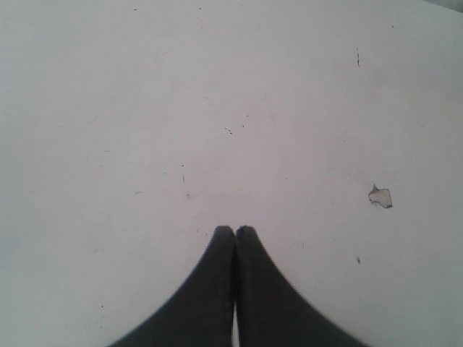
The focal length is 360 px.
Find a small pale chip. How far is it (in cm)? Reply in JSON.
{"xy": [380, 196], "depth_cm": 30.8}
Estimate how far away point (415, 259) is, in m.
0.273
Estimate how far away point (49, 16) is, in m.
0.383
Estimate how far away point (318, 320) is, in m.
0.067
